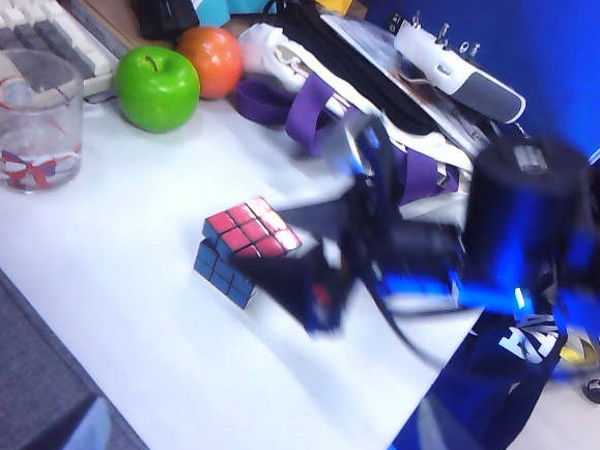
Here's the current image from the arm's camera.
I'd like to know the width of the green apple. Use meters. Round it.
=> My estimate is 0.08 m.
